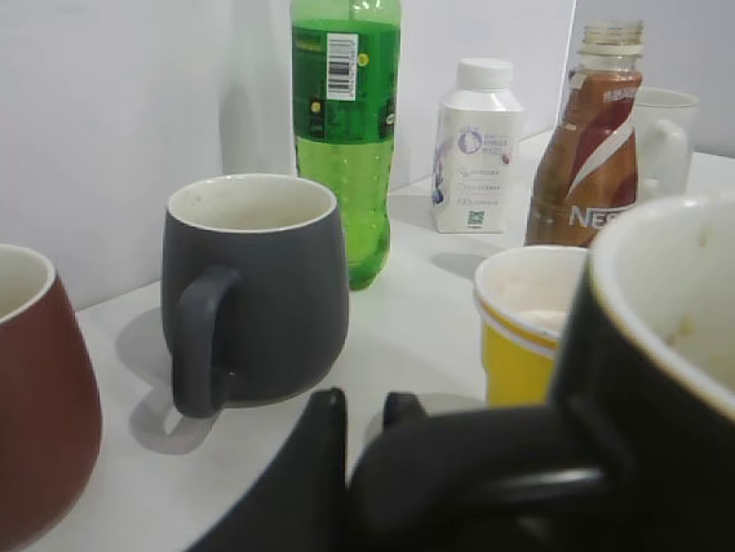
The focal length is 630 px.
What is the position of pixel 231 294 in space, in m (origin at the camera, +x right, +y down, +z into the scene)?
(-0.056, 0.007, 0.260)

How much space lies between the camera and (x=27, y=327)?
0.20m

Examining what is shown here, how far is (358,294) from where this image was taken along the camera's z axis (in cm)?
39.0

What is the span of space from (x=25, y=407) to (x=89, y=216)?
179mm

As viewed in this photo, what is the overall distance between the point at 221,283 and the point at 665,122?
396 mm

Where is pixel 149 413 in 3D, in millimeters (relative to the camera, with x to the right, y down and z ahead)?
(-97, 61, 283)

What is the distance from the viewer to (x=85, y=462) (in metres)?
0.23

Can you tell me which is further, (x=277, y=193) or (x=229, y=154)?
(x=229, y=154)

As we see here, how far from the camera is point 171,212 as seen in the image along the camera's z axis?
0.27 m

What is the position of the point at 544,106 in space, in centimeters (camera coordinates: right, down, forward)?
(21.1, -20.2, 76.6)

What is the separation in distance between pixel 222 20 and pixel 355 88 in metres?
0.11

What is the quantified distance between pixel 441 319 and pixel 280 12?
22.6cm

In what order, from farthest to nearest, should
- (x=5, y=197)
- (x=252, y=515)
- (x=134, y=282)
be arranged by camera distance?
(x=134, y=282)
(x=5, y=197)
(x=252, y=515)

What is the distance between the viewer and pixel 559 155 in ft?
1.15

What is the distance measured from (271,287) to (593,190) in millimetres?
187

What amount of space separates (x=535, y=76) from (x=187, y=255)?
0.57 metres

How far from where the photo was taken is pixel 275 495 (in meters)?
0.08

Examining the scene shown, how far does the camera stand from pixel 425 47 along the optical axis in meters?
0.54

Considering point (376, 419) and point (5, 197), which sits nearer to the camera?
point (376, 419)

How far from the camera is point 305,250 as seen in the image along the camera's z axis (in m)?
0.27

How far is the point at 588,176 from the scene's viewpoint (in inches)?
13.53

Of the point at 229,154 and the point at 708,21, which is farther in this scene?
the point at 708,21

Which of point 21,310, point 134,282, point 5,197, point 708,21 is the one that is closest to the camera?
point 21,310
